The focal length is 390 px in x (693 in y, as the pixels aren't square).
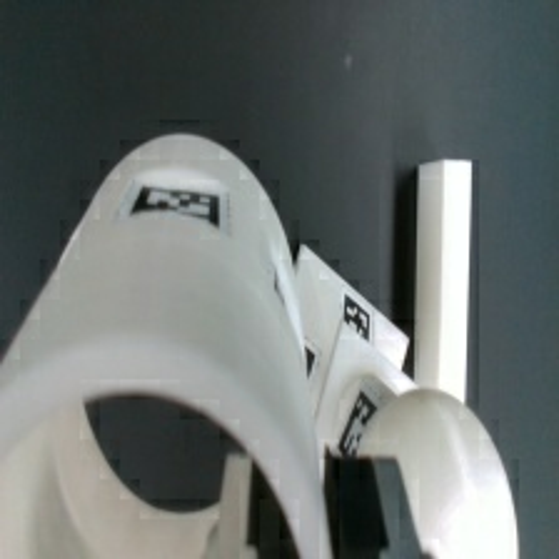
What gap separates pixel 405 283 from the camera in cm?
28.6

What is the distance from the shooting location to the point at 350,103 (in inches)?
10.66

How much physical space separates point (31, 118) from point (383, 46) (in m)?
0.223

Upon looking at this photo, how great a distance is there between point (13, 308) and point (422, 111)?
0.274m

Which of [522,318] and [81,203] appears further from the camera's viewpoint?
[522,318]

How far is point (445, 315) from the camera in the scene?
26.0 centimetres

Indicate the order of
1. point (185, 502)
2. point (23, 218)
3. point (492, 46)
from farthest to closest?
point (492, 46)
point (185, 502)
point (23, 218)

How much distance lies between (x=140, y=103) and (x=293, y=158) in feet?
0.319

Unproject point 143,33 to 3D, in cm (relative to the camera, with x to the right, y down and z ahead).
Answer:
(-8.5, -8.2, 24.0)

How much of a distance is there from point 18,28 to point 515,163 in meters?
0.338

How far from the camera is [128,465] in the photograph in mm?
249

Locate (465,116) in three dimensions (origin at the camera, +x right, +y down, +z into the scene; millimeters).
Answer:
(133, -66, 290)

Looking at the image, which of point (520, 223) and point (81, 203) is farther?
point (520, 223)

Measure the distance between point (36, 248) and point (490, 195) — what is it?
30.9cm

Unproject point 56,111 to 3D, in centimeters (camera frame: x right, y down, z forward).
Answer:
(-13.3, -5.4, 23.2)

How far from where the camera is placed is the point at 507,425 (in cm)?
31.0

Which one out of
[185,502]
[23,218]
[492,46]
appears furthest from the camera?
[492,46]

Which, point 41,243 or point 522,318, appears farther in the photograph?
point 522,318

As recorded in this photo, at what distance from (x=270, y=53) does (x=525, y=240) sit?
0.695 feet

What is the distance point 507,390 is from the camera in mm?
309

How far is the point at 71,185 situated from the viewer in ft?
0.772

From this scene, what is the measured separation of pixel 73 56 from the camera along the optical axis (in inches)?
9.15

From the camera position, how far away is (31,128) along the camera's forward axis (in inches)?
9.03
